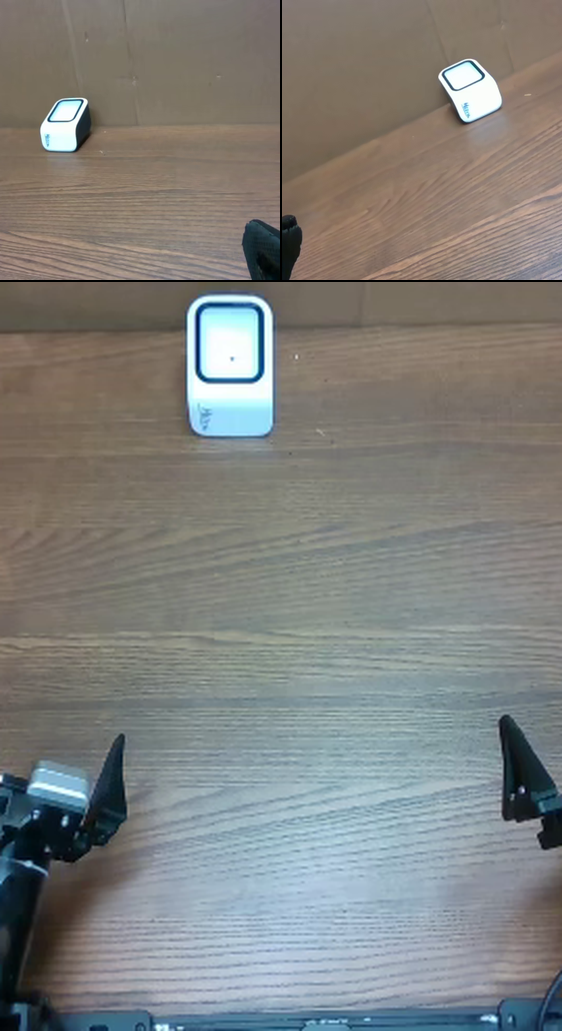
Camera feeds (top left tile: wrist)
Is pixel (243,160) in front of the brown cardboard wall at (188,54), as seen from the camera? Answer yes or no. yes
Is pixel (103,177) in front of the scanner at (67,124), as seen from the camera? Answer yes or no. yes
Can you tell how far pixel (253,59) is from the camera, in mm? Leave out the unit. 540
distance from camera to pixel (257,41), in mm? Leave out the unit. 524
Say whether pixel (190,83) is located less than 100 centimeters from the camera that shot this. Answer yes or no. yes
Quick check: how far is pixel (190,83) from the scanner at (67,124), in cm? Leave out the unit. 30
